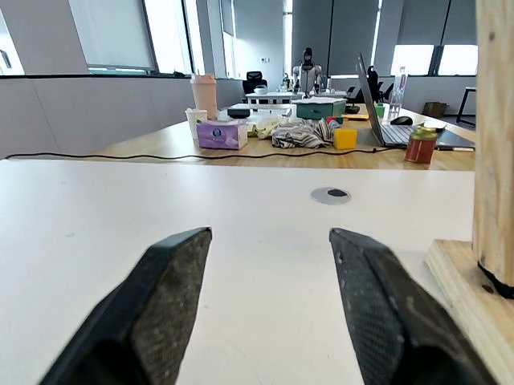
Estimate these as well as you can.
Prompt: Would the laptop be left of centre in a horizontally flipped copy of this image?
(a) yes
(b) no
Response: (a)

Prompt: If the robot turns its camera a little to the right, does the laptop move toward the middle of the view?
(a) yes
(b) no
Response: (a)

